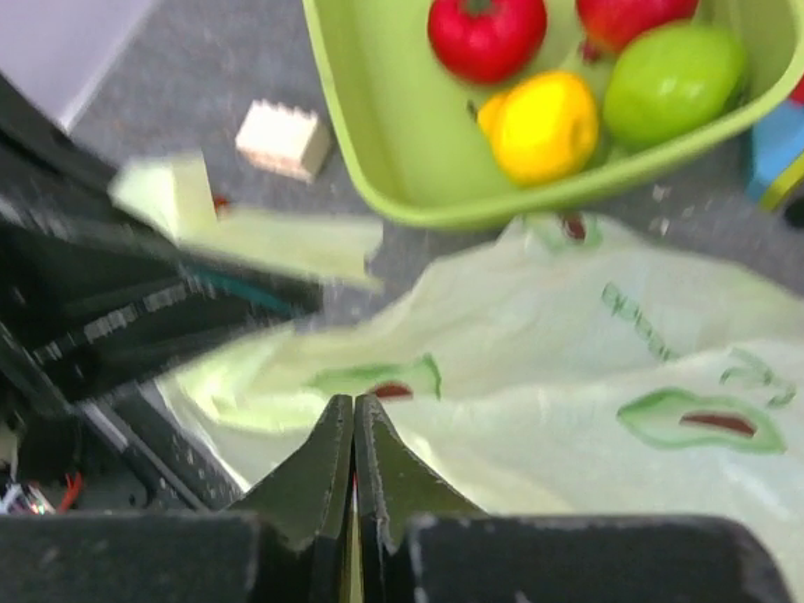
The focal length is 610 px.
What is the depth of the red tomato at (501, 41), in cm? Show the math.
Real size ≈ 7.6 cm
Opposite edges: (431, 41), (541, 41)
Size in the image = 541 - 431 = 110 px
Distance from the camera = focal length · real size / size in the image = 610 · 7.6 / 110 = 42.1 cm
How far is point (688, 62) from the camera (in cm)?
34.2
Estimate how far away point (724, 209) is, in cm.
39.2
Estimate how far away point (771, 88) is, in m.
0.324
